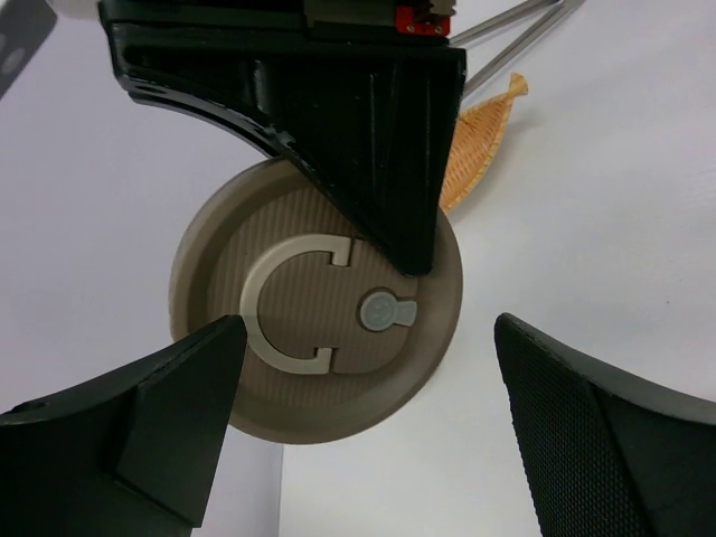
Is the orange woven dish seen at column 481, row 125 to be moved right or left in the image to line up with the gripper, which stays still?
left
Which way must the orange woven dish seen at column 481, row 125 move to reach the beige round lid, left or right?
left
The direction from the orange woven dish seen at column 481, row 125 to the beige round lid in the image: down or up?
down
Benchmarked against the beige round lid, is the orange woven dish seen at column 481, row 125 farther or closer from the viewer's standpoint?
farther
